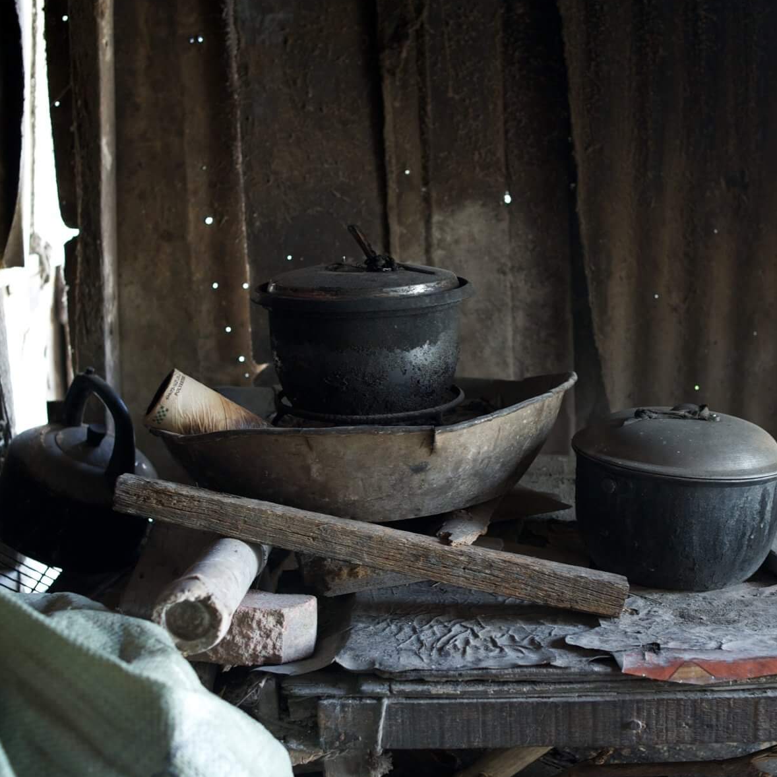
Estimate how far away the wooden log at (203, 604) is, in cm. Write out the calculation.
Edges: (174, 641), (268, 547)
Actual size ≈ 23.3 cm
Apparent size = sqrt((268 - 174)^2 + (641 - 547)^2) = 133 px
Focal length ≈ 1070 px
Distance = focal length * actual size / apparent size = 1070 * 23.3 / 133 = 187.5 cm
